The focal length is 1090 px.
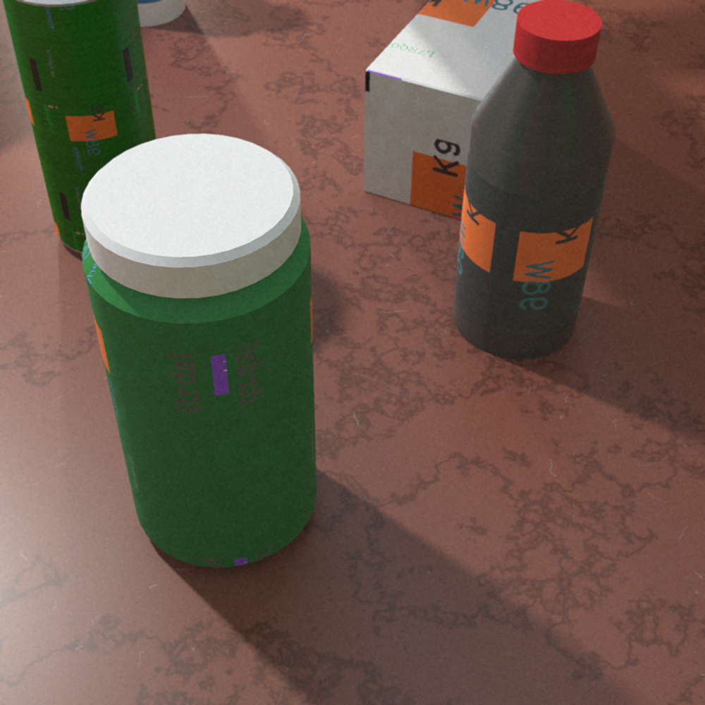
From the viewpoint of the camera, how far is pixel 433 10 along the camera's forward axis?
1.788 ft

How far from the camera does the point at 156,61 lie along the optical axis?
642 mm

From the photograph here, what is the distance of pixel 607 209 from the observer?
54.5 centimetres

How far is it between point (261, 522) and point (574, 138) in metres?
0.178

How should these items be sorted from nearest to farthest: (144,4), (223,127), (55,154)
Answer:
(55,154) < (223,127) < (144,4)

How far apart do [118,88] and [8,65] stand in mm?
219

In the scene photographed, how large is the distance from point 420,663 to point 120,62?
0.266 meters

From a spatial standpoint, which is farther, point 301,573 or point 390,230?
point 390,230

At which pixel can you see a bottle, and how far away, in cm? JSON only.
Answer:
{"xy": [534, 187], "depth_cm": 40.6}

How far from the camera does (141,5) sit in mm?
662

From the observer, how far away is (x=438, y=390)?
455 millimetres

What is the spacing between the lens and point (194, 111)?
0.604 meters

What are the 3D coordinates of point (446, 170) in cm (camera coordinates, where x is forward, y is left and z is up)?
(52.1, -4.5, 8.7)

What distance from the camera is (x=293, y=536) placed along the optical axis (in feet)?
1.290

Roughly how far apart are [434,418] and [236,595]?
0.368 ft

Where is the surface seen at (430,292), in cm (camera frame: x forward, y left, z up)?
(49.9, -3.6, 2.8)

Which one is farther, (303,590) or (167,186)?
(303,590)

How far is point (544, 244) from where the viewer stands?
42.4 cm
